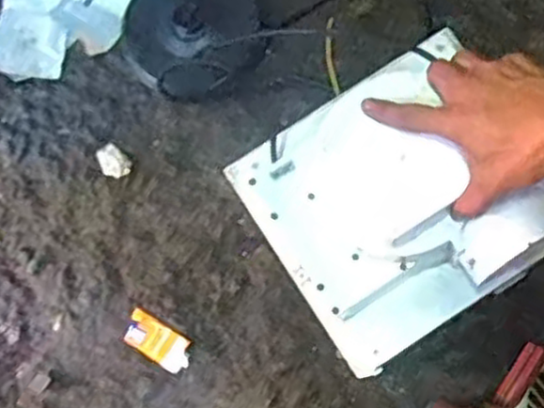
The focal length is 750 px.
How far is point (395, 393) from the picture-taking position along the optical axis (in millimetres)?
717

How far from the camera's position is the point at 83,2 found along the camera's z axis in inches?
34.89

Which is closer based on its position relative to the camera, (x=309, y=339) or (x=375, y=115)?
(x=375, y=115)

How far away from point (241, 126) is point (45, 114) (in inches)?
8.19

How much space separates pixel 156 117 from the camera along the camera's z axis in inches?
33.25

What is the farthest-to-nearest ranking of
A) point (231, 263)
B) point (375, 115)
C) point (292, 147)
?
point (231, 263), point (292, 147), point (375, 115)

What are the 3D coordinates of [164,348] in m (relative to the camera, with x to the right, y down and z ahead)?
(-0.105, 0.146, 0.779)

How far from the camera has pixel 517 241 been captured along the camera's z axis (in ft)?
1.931

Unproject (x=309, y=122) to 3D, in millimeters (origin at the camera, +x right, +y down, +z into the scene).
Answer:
(37, -75, 721)

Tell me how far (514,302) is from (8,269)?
1.688 ft

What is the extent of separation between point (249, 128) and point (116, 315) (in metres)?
0.235

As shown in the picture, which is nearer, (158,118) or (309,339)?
(309,339)

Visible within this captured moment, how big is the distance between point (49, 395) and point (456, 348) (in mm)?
404

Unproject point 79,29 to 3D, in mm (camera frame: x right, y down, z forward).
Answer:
(-197, -181, 871)

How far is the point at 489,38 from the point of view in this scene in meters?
0.798

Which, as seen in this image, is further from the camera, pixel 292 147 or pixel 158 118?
pixel 158 118

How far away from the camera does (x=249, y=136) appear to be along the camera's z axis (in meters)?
0.822

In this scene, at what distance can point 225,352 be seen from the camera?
2.528 feet

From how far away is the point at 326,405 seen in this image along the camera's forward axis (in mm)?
728

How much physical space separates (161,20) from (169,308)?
1.009 ft

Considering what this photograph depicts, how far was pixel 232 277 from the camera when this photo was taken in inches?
30.78

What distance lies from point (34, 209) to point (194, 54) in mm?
230

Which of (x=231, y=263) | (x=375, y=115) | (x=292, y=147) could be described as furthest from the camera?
(x=231, y=263)
